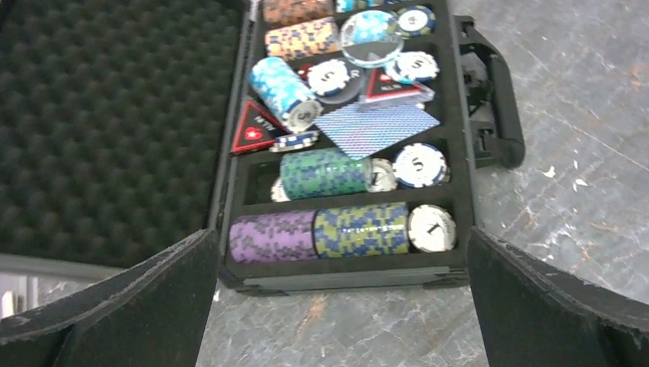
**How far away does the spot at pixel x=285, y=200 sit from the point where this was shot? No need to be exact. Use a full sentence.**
The distance between the camera and the spot at pixel x=285, y=200 comes out to 36 cm.

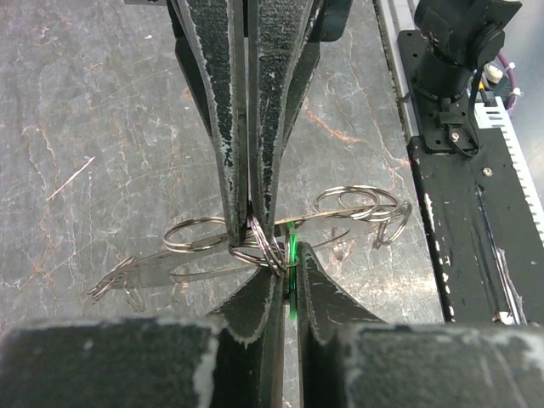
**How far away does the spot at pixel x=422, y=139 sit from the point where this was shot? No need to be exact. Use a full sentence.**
The distance between the camera and the spot at pixel x=422, y=139 comes out to 43 cm.

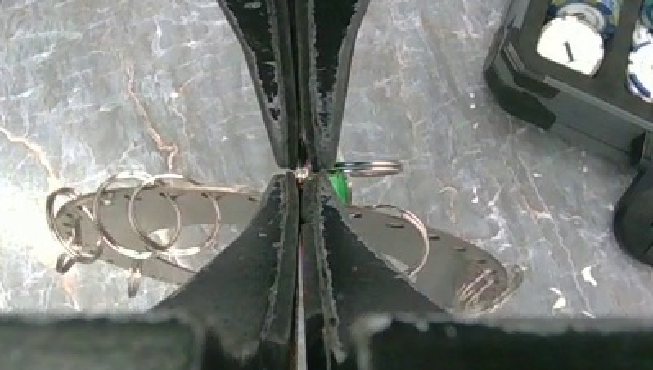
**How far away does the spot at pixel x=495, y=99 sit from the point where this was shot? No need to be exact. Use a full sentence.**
The distance between the camera and the spot at pixel x=495, y=99 comes out to 44 cm.

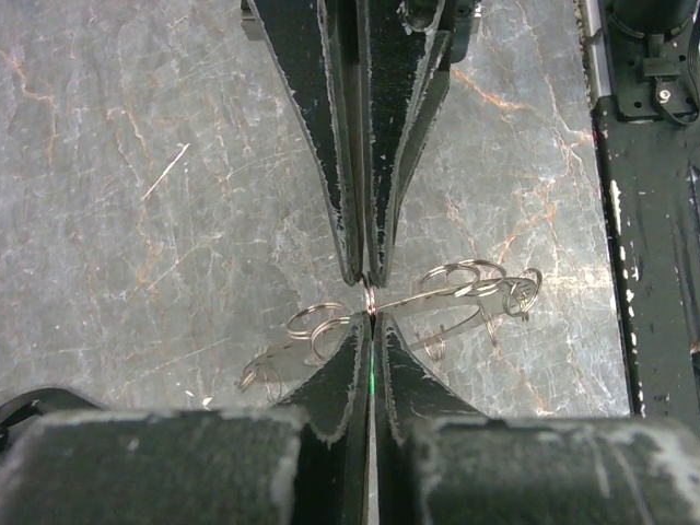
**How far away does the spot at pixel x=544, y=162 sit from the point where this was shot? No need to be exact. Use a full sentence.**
The distance between the camera and the spot at pixel x=544, y=162 comes out to 39 cm.

